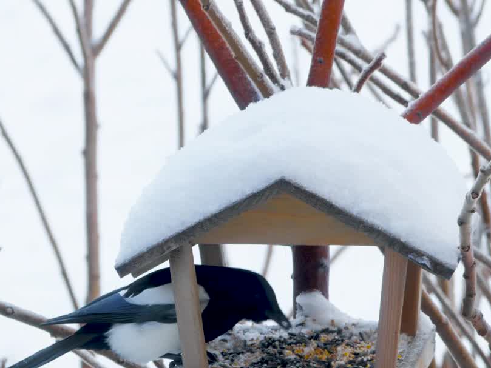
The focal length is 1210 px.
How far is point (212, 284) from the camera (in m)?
1.360
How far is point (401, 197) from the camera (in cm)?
110.3
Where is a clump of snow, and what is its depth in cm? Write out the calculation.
Location: (312, 162)
Opposite edges: (144, 190), (456, 166)
Size in the image = sqrt((456 - 144)^2 + (190 - 166)^2) = 313 px
Physical size ≈ 29.2 cm
Distance from the camera = focal length * physical size / size in the image = 1210 * 29.2 / 313 = 112.9 cm
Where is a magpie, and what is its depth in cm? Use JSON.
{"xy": [143, 324], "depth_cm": 135.9}
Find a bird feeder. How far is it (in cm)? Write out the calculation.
Location: (304, 204)
Opposite edges: (120, 274), (460, 176)
Size in the image = sqrt((460 - 120)^2 + (274 - 176)^2) = 354 px
Physical size ≈ 33.4 cm
Distance from the camera = focal length * physical size / size in the image = 1210 * 33.4 / 354 = 114.2 cm
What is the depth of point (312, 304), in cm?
136.4
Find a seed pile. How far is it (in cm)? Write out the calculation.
Location: (297, 354)
Opposite edges: (210, 364), (374, 351)
Size in the image = sqrt((374 - 210)^2 + (364 - 351)^2) = 165 px
Physical size ≈ 17.5 cm
Distance from the camera = focal length * physical size / size in the image = 1210 * 17.5 / 165 = 128.3 cm
